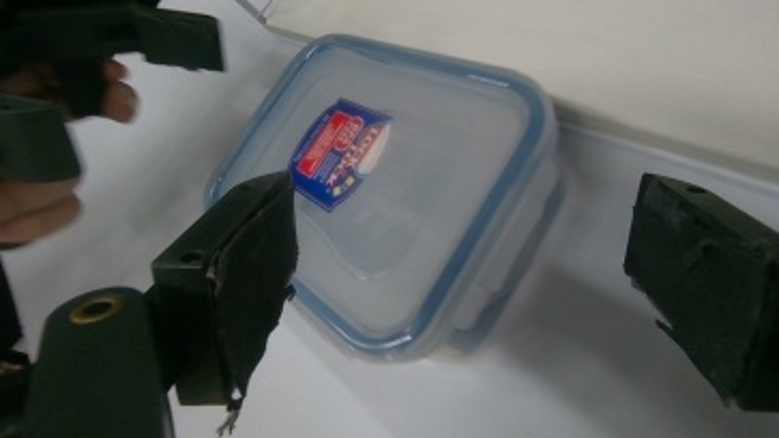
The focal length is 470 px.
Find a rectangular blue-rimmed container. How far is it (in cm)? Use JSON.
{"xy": [408, 132], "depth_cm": 14.6}
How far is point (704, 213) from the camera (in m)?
0.077
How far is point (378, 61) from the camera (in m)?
0.170
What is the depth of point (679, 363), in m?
0.127
